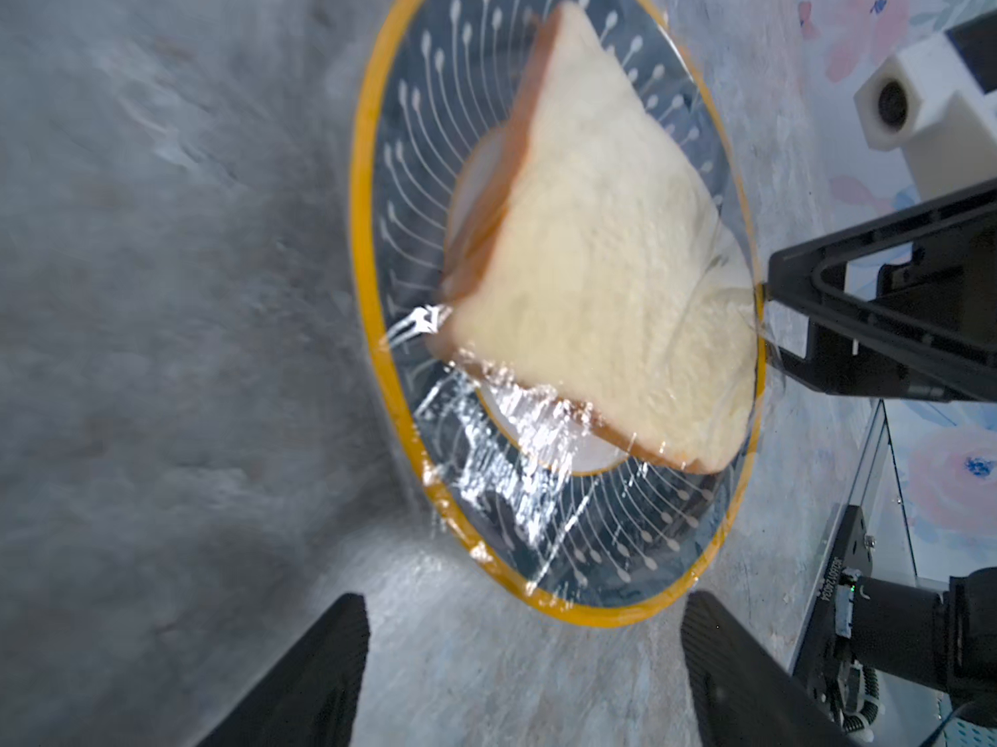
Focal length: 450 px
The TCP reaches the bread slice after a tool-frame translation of 1 inch right, 2 inches up and 2 inches forward.
